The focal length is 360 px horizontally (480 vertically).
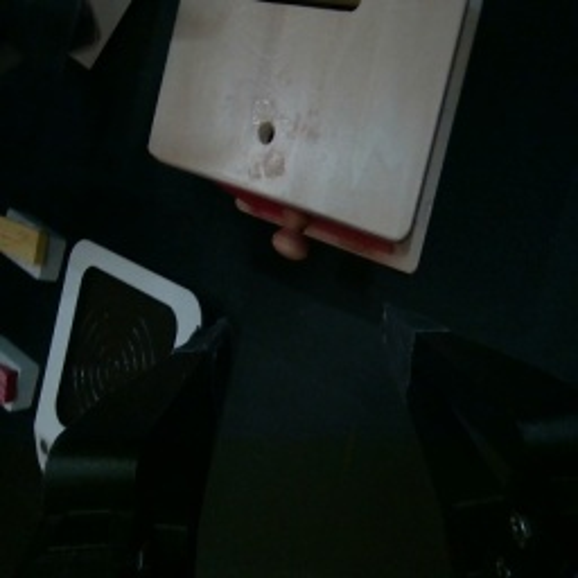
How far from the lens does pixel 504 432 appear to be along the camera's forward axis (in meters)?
0.075

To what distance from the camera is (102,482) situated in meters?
0.070

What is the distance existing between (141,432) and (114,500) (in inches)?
0.42

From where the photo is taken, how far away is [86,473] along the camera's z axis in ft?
0.230

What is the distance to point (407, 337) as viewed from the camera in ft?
0.400

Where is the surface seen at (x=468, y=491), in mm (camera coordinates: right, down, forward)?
(52, 44, 102)

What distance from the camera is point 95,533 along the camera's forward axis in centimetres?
6.8

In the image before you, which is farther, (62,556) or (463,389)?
(463,389)

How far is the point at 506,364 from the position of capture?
9.2cm

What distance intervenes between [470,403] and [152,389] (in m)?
0.080

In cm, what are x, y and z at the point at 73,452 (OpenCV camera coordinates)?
(-4.4, 2.5, 7.2)

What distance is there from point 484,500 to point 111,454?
0.323ft

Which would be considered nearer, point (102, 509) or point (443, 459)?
point (102, 509)

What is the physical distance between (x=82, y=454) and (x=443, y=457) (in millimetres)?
98

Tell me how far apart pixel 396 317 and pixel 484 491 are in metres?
0.050

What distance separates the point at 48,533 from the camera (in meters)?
0.068

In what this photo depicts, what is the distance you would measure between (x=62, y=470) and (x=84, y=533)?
0.41 inches

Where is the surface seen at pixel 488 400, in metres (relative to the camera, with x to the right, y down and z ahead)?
(0.045, 0.019, 0.080)

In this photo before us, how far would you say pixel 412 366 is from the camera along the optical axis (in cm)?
12.1

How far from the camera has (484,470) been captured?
10.4 cm

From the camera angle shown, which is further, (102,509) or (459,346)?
(459,346)
